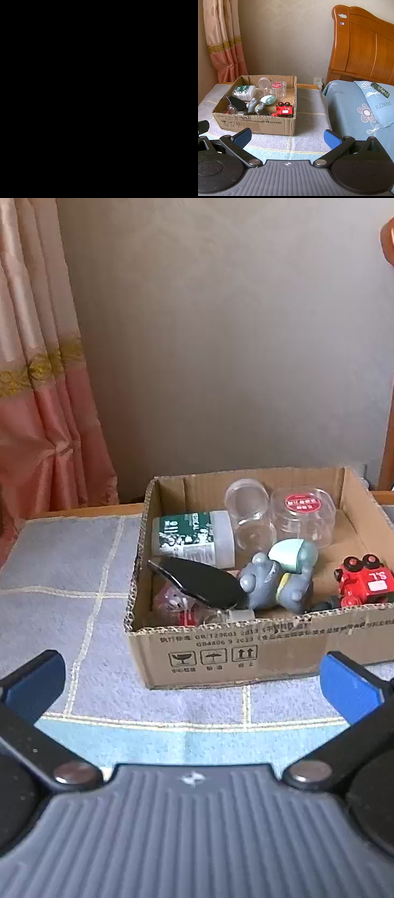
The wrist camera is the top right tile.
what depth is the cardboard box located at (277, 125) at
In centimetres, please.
28.6
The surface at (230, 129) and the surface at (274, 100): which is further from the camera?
surface at (274, 100)
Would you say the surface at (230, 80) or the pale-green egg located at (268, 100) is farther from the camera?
surface at (230, 80)
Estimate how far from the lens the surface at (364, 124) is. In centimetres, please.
50.9
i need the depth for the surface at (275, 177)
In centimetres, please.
4.3
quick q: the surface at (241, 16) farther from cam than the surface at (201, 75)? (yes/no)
yes
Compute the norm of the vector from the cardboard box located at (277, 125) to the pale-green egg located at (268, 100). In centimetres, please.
12.1
